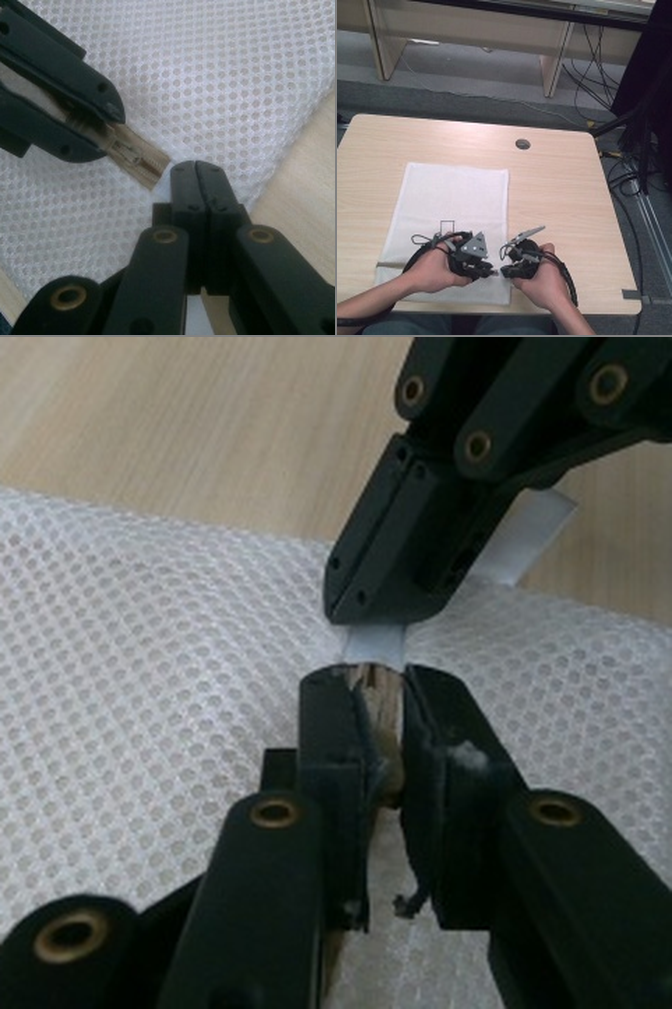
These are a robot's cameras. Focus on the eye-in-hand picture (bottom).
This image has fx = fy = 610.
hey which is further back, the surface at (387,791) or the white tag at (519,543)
the white tag at (519,543)
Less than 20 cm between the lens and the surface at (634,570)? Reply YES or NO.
YES
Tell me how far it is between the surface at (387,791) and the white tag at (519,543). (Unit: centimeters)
roughly 7.6 cm
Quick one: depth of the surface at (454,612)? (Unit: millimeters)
roughly 138 mm
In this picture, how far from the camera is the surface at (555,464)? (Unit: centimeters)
roughly 9.8 cm
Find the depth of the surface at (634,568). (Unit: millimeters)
roughly 157 mm
